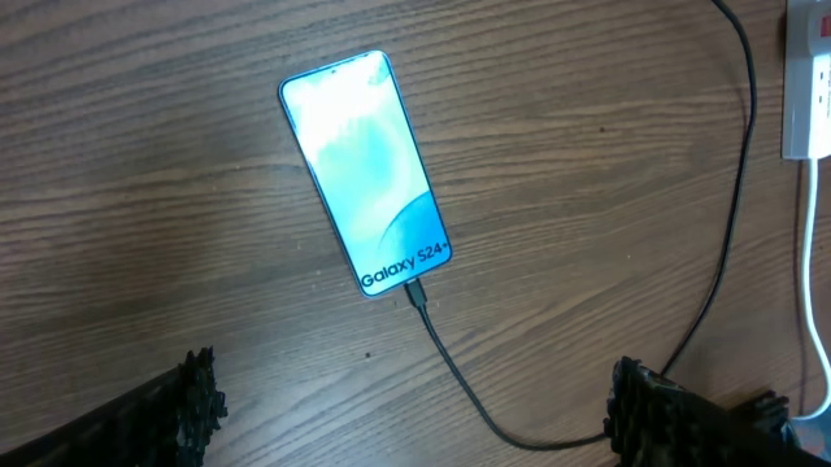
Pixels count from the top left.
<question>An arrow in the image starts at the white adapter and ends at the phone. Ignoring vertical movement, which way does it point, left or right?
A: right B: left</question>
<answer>B</answer>
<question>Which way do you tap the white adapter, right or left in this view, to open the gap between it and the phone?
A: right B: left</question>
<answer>A</answer>
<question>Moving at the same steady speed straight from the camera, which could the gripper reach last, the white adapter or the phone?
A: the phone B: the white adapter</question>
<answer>B</answer>
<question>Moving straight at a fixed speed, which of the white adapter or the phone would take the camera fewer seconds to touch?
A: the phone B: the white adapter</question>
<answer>A</answer>
